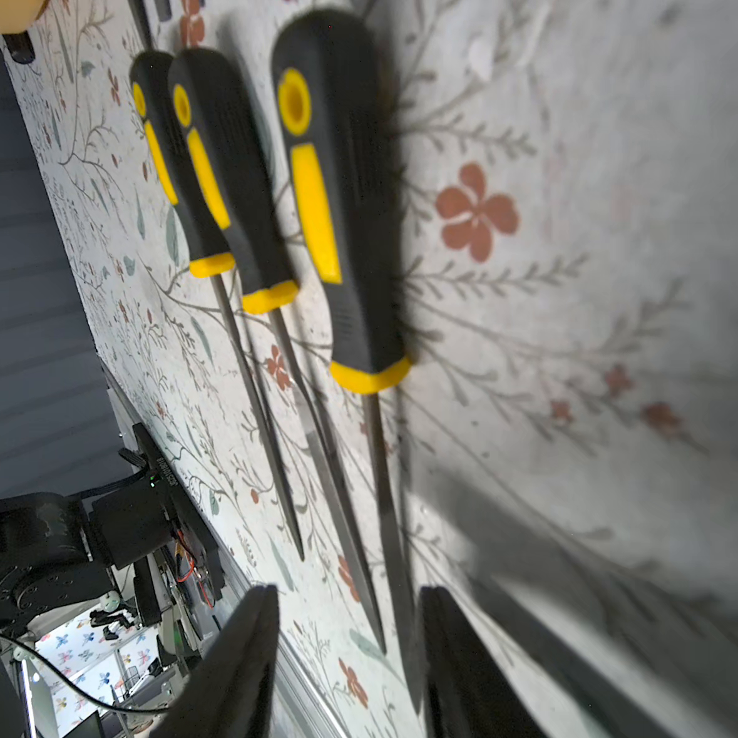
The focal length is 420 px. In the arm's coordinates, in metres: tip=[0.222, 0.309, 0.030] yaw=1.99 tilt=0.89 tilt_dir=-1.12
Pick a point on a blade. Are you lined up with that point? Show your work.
Blade: pixel (325, 457)
Where the gripper would land if lowered straight down: (424, 550)
Offset right in the image ≈ -0.036 m
Offset up in the image ≈ 0.007 m
Image right, in the arm's axes = (cos(yaw), sin(yaw)) = (cos(1.99), sin(1.99)) = (-0.407, 0.913)
Image up, in the arm's axes = (-sin(yaw), cos(yaw)) = (-0.913, -0.407)
Move = offset right × image right + offset up × image up = -0.036 × (-0.407, 0.913) + 0.007 × (-0.913, -0.407) = (0.008, -0.036) m
Goal = tip + move = (0.222, 0.309) + (0.008, -0.036) = (0.230, 0.273) m
Distance to move = √(0.008² + (-0.036)²) = 0.037 m
Lined up (within 0.02 m)? 0.037 ≥ 0.02, so no
